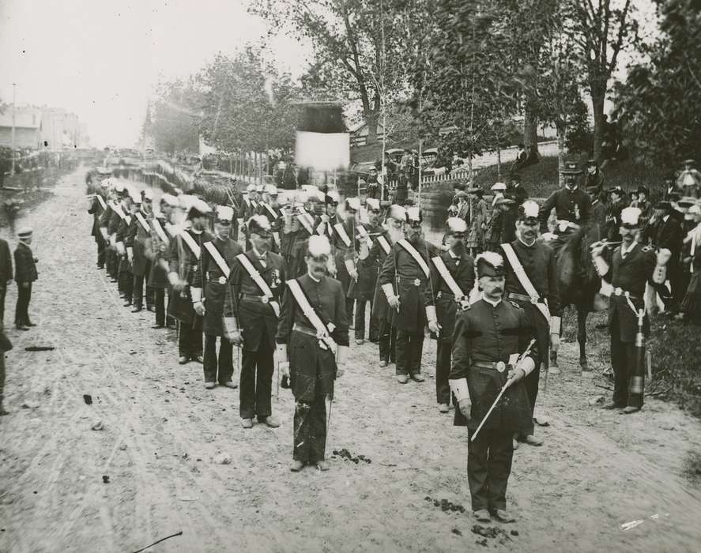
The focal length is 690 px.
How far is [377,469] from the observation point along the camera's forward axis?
5594mm

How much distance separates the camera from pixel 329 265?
10.2 metres

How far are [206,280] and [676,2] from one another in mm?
5183

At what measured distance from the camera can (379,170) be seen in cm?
2022

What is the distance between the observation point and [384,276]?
7.89 meters

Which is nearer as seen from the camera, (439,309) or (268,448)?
(268,448)

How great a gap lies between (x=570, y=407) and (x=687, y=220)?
289 centimetres

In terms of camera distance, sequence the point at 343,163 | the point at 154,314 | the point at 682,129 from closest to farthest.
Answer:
the point at 682,129
the point at 154,314
the point at 343,163

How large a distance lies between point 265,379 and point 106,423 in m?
1.49

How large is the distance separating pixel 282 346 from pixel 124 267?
7323 mm

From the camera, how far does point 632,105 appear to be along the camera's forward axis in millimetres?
5250

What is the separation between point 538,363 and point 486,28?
22.5ft

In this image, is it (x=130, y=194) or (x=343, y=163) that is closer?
(x=130, y=194)

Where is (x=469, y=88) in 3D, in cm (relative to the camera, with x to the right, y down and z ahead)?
(190, -301, 1114)

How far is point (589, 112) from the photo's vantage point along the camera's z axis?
2070 cm

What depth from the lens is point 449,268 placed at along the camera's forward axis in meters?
7.01

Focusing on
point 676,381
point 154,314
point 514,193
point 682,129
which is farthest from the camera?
point 514,193

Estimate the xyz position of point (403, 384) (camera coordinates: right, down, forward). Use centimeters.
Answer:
(61, 124, 798)

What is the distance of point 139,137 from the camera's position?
12445mm

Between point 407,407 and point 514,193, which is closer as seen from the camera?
point 407,407

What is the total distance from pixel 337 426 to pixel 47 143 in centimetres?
356

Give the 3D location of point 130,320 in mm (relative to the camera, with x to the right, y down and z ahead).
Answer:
(-3437, 686, 10867)

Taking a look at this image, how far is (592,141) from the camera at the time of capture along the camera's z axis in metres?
19.8
